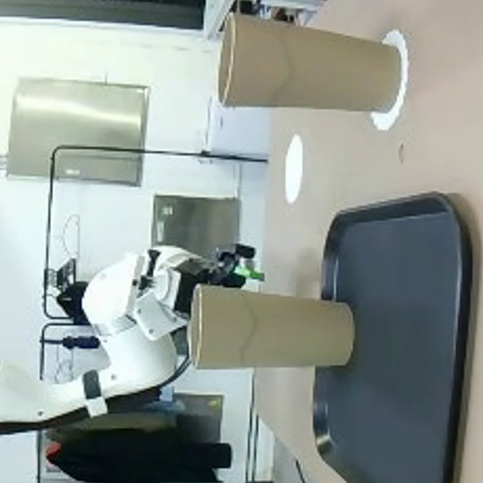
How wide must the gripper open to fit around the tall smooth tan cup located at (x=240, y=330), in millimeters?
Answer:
70 millimeters.
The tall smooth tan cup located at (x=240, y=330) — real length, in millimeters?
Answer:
162 millimeters.
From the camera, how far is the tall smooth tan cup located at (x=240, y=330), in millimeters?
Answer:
724 millimeters.
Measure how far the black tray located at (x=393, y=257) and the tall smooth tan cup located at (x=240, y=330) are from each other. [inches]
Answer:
6.5 inches.
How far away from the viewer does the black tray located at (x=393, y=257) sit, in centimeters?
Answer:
65.2 centimeters.
